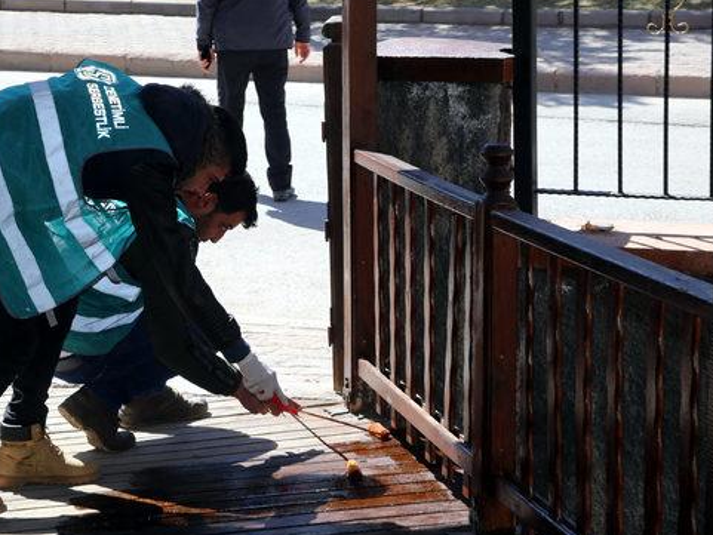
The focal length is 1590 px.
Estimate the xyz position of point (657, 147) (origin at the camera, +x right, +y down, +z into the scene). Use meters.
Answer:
(2.02, -0.81, 10.67)

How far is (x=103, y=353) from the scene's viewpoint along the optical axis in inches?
200

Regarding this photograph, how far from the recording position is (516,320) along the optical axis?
419 cm

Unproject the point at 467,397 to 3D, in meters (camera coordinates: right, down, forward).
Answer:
(0.31, 0.36, 4.44)

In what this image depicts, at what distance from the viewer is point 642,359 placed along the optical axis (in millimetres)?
4955

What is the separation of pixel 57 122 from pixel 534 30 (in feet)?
5.63

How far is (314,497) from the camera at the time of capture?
4713 millimetres

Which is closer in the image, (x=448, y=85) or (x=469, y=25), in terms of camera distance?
(x=448, y=85)

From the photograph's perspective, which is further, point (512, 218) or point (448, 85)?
point (448, 85)

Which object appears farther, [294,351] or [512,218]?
[294,351]

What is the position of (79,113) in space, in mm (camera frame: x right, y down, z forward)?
(-749, -417, 4305)

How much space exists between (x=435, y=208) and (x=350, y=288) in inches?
30.2

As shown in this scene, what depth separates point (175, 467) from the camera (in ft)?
16.3

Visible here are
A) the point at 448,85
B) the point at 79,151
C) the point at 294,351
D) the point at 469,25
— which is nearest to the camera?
the point at 79,151

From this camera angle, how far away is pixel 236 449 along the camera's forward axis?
5140 mm

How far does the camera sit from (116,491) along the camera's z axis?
476 cm

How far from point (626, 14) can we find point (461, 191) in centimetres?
1141

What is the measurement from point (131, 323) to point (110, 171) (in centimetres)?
95

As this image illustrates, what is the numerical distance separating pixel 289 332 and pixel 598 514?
1846 mm

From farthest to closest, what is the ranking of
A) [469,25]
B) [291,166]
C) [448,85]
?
[469,25] > [291,166] > [448,85]

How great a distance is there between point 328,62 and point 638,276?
237 cm

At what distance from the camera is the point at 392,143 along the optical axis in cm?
549

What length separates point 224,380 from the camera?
4413 millimetres
